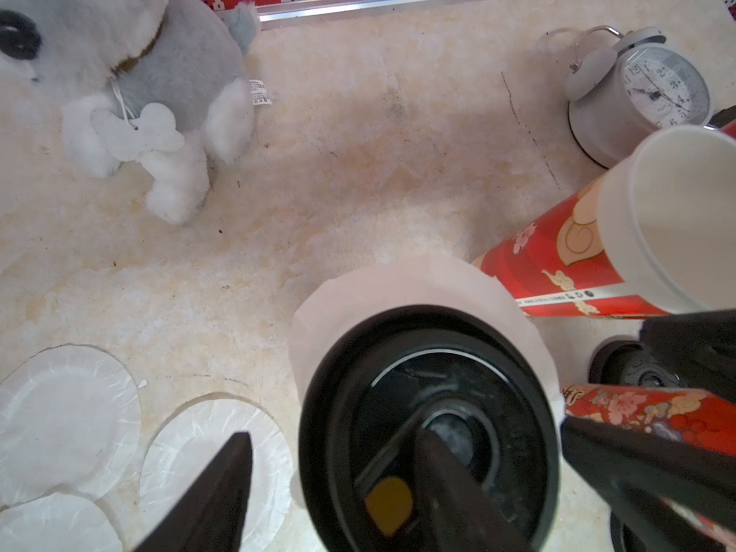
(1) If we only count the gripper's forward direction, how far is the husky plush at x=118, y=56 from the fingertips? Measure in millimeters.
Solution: approx. 135 mm
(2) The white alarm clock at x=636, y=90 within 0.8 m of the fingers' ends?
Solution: yes
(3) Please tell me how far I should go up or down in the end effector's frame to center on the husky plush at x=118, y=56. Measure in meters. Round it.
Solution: up 0.11 m
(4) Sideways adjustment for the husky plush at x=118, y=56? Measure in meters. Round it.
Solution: left 0.11 m
